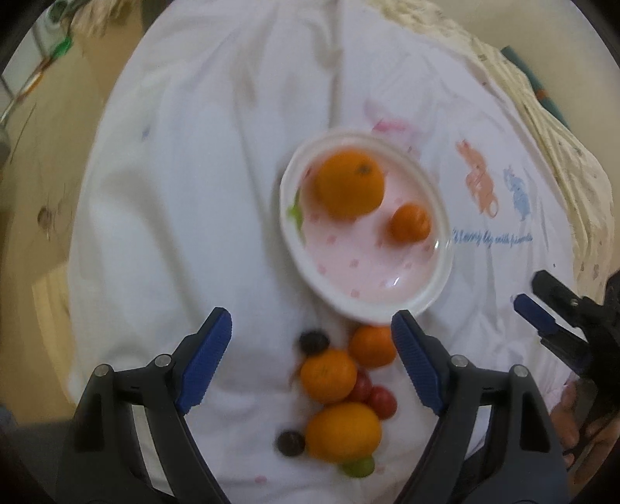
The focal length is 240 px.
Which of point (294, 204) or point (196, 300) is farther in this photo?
point (294, 204)

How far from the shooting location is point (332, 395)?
6.20 inches

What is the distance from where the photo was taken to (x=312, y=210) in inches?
8.45

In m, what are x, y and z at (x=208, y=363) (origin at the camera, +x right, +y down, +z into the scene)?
(-0.041, 0.045, 0.080)

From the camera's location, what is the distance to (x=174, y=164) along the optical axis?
0.15 metres

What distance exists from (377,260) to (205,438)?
225 millimetres

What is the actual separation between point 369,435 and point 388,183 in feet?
0.82

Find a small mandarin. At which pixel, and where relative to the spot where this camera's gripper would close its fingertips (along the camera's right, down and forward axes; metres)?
[409, 223], offset (0.097, -0.060, 0.089)

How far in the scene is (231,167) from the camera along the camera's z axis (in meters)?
0.19

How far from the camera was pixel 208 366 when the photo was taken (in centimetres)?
8.0

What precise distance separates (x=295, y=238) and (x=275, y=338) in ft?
0.26

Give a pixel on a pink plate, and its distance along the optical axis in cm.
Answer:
(387, 279), 22.8 cm

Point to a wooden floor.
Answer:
(35, 174)

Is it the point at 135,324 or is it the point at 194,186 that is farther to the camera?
the point at 194,186

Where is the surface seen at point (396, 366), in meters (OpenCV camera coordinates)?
(0.085, 0.117, 0.208)

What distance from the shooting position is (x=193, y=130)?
0.17m

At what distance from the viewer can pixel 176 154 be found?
15.7 centimetres

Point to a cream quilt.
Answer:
(543, 116)

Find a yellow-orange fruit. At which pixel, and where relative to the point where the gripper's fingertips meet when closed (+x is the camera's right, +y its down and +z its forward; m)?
(343, 430), offset (0.024, 0.101, 0.009)

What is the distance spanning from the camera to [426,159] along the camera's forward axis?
277 millimetres

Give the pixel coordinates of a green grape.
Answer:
(358, 465)

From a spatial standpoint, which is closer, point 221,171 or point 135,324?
point 135,324
